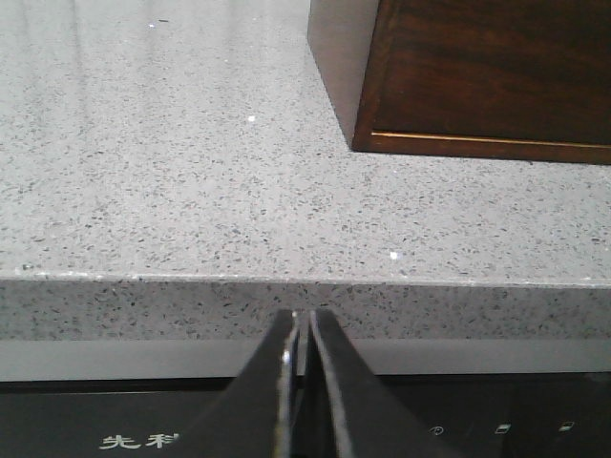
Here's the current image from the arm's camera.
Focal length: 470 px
distance camera to the surface at (x=522, y=88)	28.8 cm.
depth to the surface at (x=537, y=154)	31.5 cm.
additional distance the surface at (x=118, y=180) beyond the surface at (x=278, y=369)	16.6 cm.
